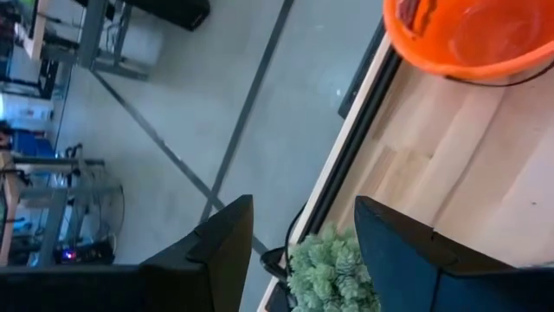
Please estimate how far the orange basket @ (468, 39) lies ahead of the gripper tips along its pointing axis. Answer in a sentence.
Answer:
Looking down the gripper's axis, the fingertips are behind the orange basket by 0.272 m.
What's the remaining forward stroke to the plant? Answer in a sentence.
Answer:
Looking down the gripper's axis, the fingertips are behind the plant by 0.154 m.
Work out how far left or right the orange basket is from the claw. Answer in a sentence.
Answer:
The lateral shift required before the jaws line up with the orange basket is 0.220 m to the right.
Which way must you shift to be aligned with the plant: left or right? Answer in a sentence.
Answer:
To center on the plant, the arm must translate right.
